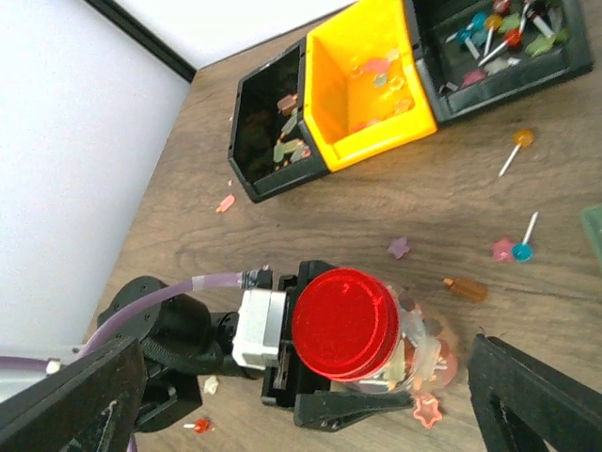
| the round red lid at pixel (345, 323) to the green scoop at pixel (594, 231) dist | 7.7 inches |
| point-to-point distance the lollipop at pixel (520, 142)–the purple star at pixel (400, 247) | 5.4 inches |
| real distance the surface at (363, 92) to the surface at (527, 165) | 8.8 inches |
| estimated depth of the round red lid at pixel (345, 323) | 8.3 inches |
